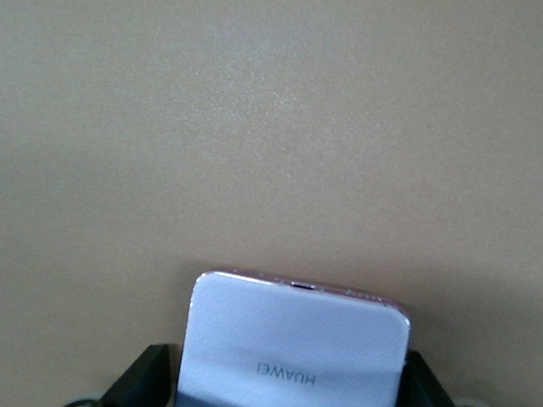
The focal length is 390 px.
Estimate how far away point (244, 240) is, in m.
0.147
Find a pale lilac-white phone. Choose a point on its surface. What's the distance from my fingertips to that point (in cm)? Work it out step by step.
Where the fingertips would meet: at (288, 356), depth ≈ 16.4 cm
Pale lilac-white phone: at (292, 364), depth ≈ 12.6 cm
Forward = object depth − fingertip depth = 12.6 − 16.4 = -3.8 cm
Right of the fingertips ≈ 0.4 cm
Down from the fingertips ≈ -1.1 cm
Straight-line distance = √(forward² + right² + down²) = √((-3.8)² + 0.4² + (-1.1)²) = 4.0 cm
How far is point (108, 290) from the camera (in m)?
0.150
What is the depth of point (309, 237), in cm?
14.5
